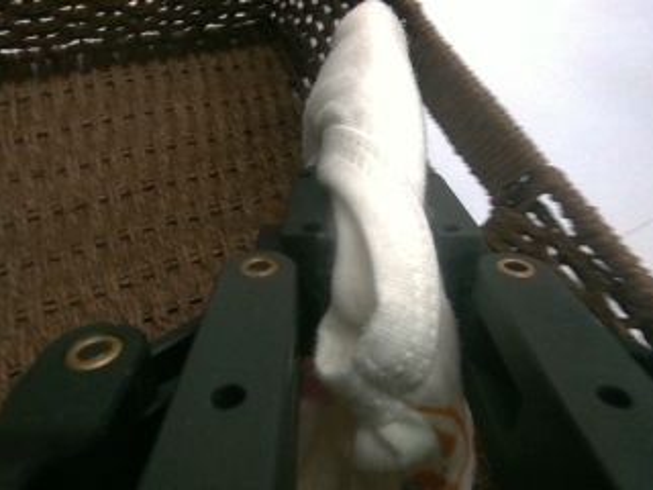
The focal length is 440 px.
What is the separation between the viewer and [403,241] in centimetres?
8.2

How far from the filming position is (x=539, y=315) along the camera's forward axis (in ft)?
0.22

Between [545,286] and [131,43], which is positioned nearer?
[545,286]

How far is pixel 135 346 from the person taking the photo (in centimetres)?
6.4

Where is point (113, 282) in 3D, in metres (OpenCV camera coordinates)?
(-0.103, 0.018, 0.215)

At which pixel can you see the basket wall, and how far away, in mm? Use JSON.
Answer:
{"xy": [521, 184], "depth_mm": 169}

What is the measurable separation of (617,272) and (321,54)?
20.5cm

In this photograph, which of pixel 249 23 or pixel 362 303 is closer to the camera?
pixel 362 303

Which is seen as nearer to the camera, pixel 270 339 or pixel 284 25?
pixel 270 339

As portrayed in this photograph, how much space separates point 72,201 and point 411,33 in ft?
0.62

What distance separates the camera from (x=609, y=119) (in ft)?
1.26

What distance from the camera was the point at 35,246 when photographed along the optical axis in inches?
8.51

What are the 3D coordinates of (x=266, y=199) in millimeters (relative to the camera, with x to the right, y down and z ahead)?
(-35, -26, 257)

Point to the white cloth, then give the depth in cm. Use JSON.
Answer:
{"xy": [370, 235], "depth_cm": 8.3}

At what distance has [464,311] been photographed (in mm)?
89

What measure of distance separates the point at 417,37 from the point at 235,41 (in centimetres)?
16.7

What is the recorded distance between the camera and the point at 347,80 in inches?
4.12

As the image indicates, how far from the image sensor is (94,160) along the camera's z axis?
0.25 metres

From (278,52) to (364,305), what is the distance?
28.2 cm
